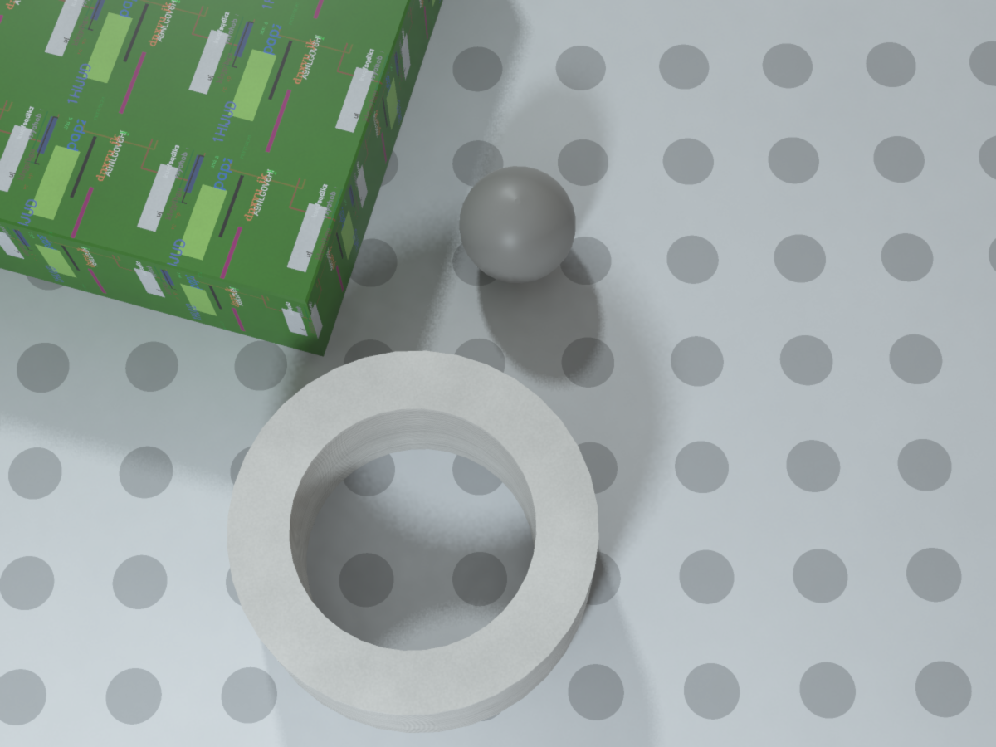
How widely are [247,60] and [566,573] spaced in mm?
200

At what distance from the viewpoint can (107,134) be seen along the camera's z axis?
1.892 ft

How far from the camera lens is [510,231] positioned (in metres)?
0.583

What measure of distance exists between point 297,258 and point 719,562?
17.1 cm

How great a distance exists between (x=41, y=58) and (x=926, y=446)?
0.324m

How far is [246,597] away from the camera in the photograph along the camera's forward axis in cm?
53.6

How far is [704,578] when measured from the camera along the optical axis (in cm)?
58.5

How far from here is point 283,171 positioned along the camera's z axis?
22.53 inches

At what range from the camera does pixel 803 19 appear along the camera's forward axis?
0.648m

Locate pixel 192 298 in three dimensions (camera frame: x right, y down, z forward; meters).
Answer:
(-0.102, -0.025, 0.588)

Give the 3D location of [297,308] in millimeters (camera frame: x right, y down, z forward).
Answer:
(-64, -21, 565)

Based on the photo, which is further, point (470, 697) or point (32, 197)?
point (32, 197)

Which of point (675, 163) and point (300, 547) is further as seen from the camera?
point (675, 163)

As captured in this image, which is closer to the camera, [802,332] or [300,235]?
[300,235]

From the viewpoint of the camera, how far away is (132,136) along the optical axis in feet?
1.891

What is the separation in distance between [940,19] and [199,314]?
290 mm

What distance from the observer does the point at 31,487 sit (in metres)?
0.596
